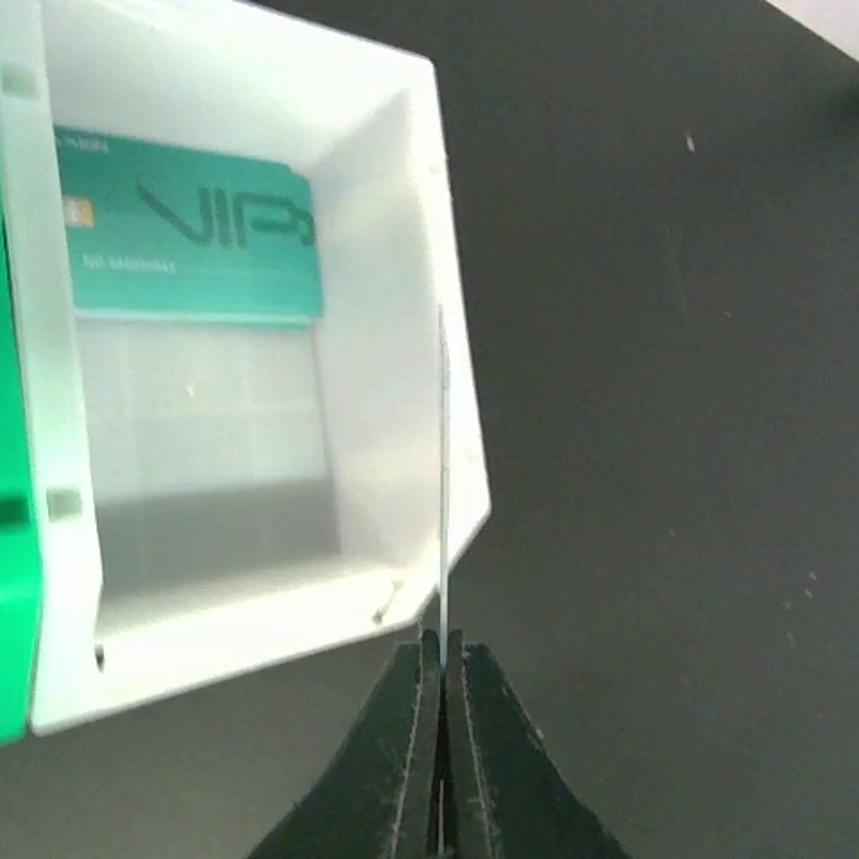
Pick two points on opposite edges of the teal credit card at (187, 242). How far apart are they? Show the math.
True size ≈ 5.7 cm
Edge pixels: (183, 318), (193, 150)
Size in pixels = sqrt((193 - 183)^2 + (318 - 150)^2) = 168 px
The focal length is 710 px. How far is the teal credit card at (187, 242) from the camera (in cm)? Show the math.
Distance from the camera = focal length * true size / size in pixels = 710 * 5.7 / 168 = 24.1 cm
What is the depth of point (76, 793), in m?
0.207
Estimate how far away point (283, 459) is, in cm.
25.4
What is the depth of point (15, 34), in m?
0.145
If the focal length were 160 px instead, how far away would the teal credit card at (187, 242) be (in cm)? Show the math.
Distance from the camera = focal length * true size / size in pixels = 160 * 5.7 / 168 = 5.4 cm
